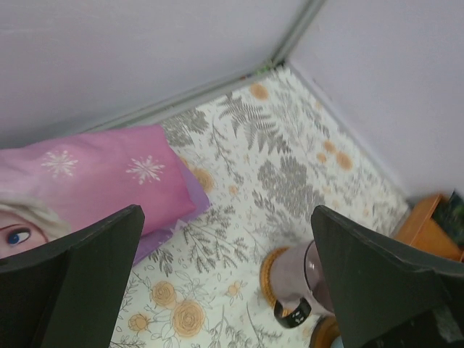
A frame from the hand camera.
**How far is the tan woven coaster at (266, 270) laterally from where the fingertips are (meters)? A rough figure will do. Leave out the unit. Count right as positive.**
0.05

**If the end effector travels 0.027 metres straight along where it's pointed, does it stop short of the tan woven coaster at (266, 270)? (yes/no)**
yes

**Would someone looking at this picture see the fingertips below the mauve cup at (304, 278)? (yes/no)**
no

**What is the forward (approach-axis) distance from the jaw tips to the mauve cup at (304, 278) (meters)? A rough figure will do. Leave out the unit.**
0.03

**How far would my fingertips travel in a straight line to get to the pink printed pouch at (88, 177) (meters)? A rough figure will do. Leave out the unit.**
0.23

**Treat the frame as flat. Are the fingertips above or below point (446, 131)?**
below

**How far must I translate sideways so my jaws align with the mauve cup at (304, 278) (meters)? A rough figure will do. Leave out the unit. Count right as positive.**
0.08

